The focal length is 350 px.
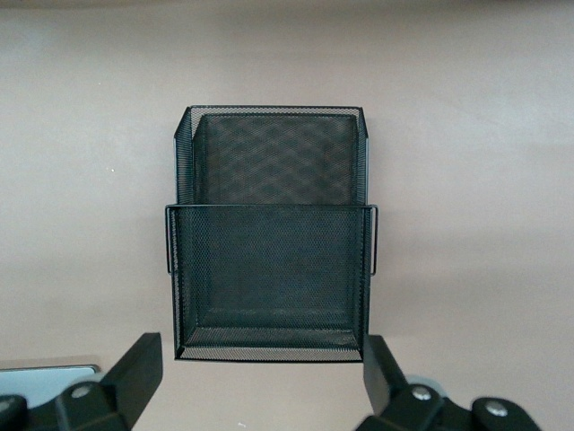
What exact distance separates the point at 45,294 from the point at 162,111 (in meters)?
0.374

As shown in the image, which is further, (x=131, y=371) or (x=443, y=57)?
(x=443, y=57)

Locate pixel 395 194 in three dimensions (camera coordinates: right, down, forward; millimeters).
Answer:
(172, -37, 563)

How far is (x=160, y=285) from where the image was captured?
1.930 feet

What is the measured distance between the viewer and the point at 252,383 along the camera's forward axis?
603mm

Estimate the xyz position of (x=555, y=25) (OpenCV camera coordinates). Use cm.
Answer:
(41.0, -29.4, 53.1)

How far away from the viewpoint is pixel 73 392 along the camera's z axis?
0.341ft

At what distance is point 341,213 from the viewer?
442 millimetres

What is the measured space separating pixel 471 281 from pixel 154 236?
0.534 m

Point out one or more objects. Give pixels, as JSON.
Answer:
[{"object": "black two-tier mesh basket", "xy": [272, 233]}]

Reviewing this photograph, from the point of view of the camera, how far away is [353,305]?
1.651 ft

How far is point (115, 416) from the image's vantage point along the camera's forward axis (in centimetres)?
9.0

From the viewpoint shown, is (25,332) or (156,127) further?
(25,332)

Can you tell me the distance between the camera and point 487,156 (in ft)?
1.814

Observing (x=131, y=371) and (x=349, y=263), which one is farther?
(x=349, y=263)

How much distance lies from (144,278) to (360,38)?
0.526 meters

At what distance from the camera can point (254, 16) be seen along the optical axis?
21.15 inches

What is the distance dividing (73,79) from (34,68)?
6.5 cm
